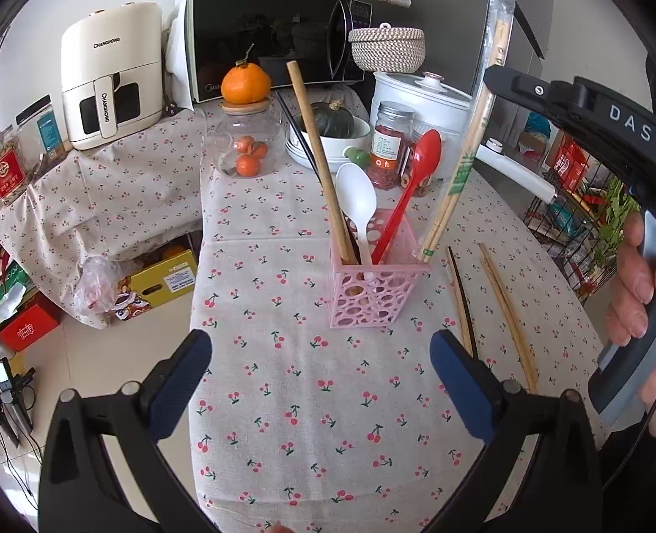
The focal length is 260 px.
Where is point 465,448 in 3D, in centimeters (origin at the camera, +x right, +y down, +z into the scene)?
(13.3, 17.5, 17.8)

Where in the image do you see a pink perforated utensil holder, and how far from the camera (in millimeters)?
(375, 288), 216 millimeters

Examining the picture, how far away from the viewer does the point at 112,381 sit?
1.359 ft

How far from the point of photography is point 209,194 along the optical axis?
0.413m

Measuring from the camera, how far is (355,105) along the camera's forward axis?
65.6cm

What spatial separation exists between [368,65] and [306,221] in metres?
0.375

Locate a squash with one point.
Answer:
(331,132)

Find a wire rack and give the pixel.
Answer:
(576,229)

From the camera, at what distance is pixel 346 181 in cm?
21.1

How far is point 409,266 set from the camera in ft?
0.627

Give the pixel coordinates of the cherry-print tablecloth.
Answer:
[314, 415]

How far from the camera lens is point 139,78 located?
0.290 metres

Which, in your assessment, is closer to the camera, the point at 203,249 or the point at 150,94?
the point at 203,249

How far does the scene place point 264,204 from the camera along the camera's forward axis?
0.369 metres

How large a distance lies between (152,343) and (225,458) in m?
0.477

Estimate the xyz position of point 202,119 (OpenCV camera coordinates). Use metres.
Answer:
(-0.256, -0.302, 0.426)

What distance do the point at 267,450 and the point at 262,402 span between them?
4.5 cm

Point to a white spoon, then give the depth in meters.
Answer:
[357, 200], 0.218 meters

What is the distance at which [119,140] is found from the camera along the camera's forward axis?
1.112 ft

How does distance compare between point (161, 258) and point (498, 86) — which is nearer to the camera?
point (498, 86)

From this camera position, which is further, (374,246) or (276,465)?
(374,246)

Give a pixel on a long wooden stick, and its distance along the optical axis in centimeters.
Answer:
(318, 161), 20.0 centimeters

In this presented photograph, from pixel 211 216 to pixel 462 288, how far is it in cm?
35.9
